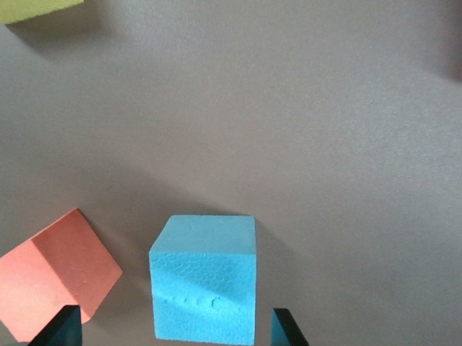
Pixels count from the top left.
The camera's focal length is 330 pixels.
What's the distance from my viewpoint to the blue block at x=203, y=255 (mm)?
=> The blue block at x=203, y=255 sits about 175 millimetres away.
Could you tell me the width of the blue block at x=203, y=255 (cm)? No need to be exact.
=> I'd say 6 centimetres.
